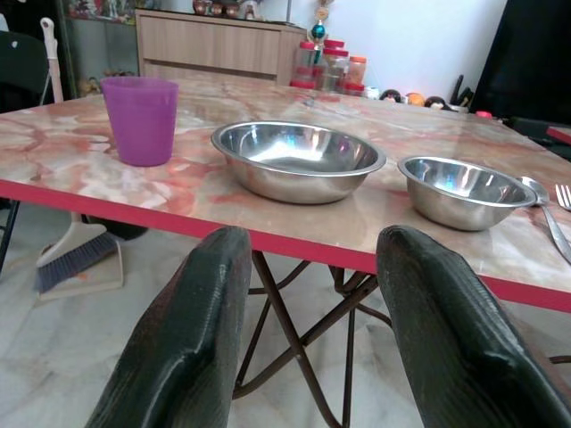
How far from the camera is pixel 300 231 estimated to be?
299 mm

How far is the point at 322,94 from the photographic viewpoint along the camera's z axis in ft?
3.298

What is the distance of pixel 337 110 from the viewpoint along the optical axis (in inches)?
31.78

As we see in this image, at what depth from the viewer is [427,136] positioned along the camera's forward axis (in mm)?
680

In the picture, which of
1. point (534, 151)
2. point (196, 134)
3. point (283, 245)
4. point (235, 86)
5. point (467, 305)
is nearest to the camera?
point (467, 305)

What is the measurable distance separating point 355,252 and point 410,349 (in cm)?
20.6

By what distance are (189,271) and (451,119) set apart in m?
0.967

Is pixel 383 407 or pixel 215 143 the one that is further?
pixel 383 407

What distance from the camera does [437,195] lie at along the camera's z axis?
32.6cm

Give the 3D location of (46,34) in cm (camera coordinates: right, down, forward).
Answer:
(-71.4, -52.4, 106.4)

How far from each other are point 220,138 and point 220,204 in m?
0.082

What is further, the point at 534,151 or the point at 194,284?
the point at 534,151

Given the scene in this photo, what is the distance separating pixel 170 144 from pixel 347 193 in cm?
20.4

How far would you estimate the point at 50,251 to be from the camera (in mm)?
1250

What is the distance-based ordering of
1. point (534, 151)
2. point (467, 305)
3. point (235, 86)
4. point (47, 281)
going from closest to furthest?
point (467, 305) → point (534, 151) → point (235, 86) → point (47, 281)

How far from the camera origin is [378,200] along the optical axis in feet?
1.209

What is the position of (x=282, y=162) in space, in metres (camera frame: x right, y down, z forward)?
(-0.008, -0.056, 0.414)

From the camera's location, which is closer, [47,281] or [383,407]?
[383,407]

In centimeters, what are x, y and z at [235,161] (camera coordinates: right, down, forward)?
(-4.9, -4.7, 33.6)

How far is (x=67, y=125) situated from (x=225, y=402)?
1.729 feet

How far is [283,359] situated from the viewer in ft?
2.416

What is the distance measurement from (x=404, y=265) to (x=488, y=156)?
61.0 cm

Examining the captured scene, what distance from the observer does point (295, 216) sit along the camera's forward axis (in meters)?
0.323
